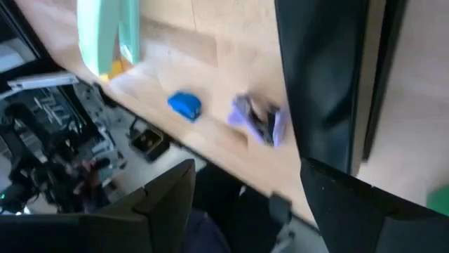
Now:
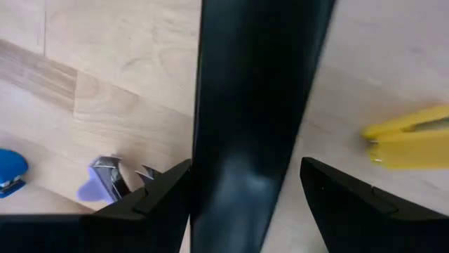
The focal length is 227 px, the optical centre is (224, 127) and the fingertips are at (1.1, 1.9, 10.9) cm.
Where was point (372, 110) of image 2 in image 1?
out of view
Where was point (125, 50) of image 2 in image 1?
[241, 16]
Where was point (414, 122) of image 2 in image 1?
out of view
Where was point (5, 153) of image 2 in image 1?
[189, 96]
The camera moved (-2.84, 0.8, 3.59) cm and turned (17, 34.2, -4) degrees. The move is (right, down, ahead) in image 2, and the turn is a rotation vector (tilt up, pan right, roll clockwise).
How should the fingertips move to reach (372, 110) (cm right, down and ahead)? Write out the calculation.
Match in image 1: out of view, so can't triangulate
Depth ≈ 10.1 cm
Right of the camera = (x - centre x) * depth / focal length = (372 - 224) * 10.1 / 227 = 6.6 cm
Down from the camera = (y - centre y) * depth / focal length = (110 - 127) * 10.1 / 227 = -0.8 cm
From the fingertips = (right, down, depth) - fingertips = (6.6, -0.8, 10.1) - (1.1, 1.9, 10.9) = (5.5, -2.7, -0.8) cm
Between the fingers? no
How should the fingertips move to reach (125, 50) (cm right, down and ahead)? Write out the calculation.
Match in image 1: (241, 16)
Lens distortion: small
With the camera's turn undone = (241, 16) rotated by (-17, -34.2, 4) degrees = (104, 80)
Shift in y = 80 - 50 = 30 px
Pixels from centre = 80 - 127 = -47 px
Depth = (focal length * move down - pixels from centre * move ahead) / shift = (227 * 0.8 - (-47) * 3.59) / 30 = (181.6 - (-168.73)) / 30 = 350.33 / 30 = 11.7 cm
Right of the camera = (x - centre x) * depth / focal length = (125 - 224) * 11.7 / 227 = -5.1 cm
Down from the camera = (y - centre y) * depth / focal length = (50 - 127) * 11.7 / 227 = -4.0 cm
From the fingertips = (right, down, depth) - fingertips = (-5.1, -4.0, 11.7) - (1.1, 1.9, 10.9) = (-6.2, -5.9, 0.8) cm
Between the fingers? no
